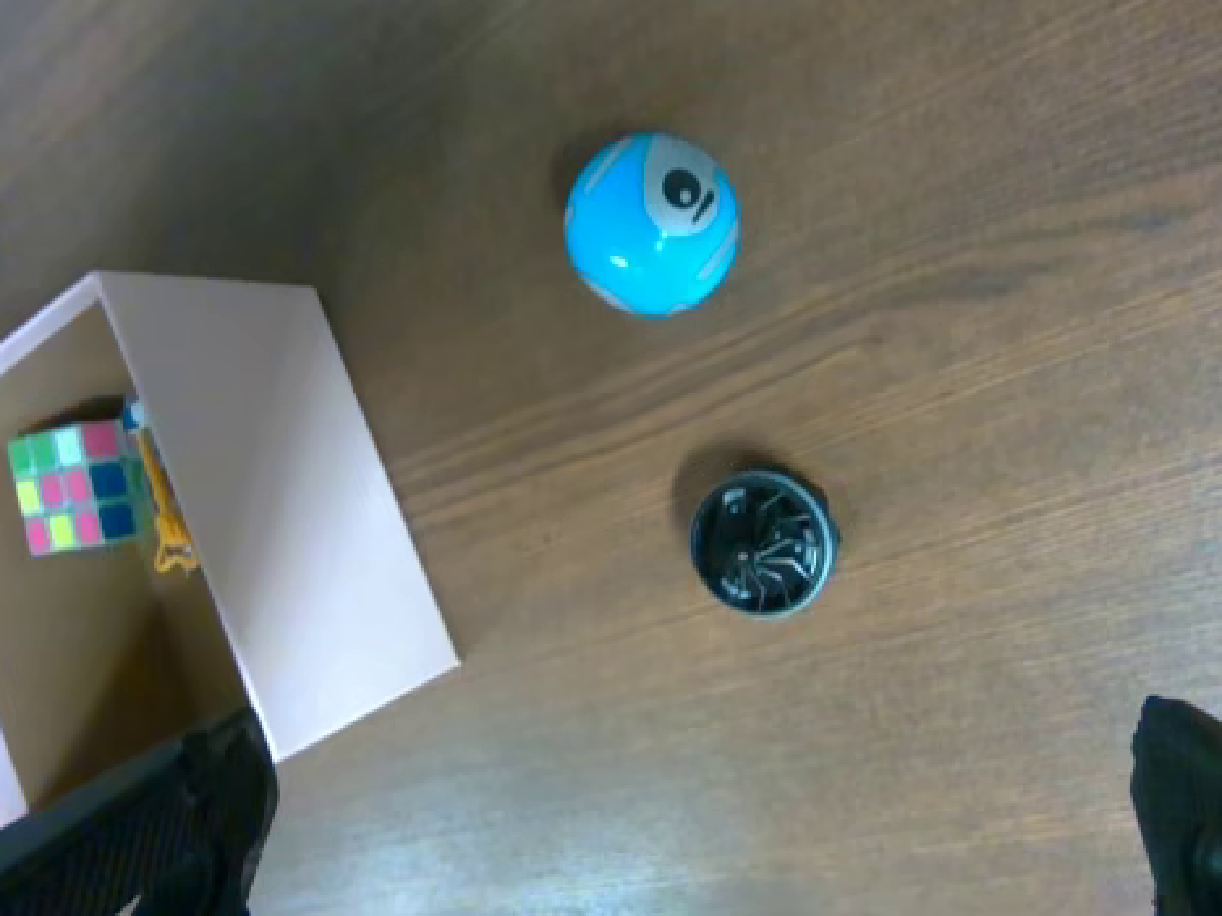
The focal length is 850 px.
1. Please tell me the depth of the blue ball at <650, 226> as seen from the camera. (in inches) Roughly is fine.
About 11 inches
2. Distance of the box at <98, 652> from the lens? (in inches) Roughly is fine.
About 17 inches
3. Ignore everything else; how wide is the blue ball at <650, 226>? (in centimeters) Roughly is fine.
About 6 centimeters
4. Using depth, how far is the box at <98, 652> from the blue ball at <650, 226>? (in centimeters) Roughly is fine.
About 37 centimeters
